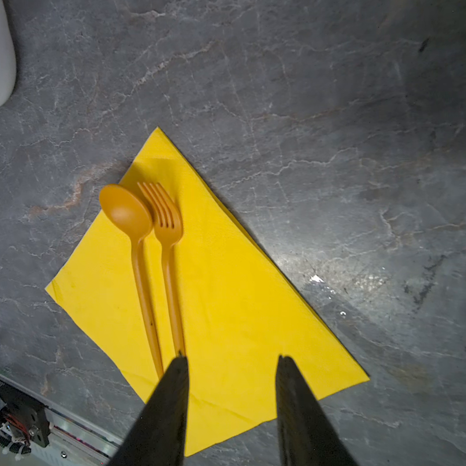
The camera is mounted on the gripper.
The horizontal direction the fork @ <169, 220> must move in the image to reach the yellow paper napkin @ <248, 319> is right.
The photo shows the spoon @ <122, 206>, relative to the yellow paper napkin @ <248, 319>, on the left.
Vertical direction of the fork @ <169, 220> from the yellow paper napkin @ <248, 319> in the frame: up
The answer for where the yellow paper napkin @ <248, 319> is vertically in the image relative to the spoon @ <122, 206> is down.
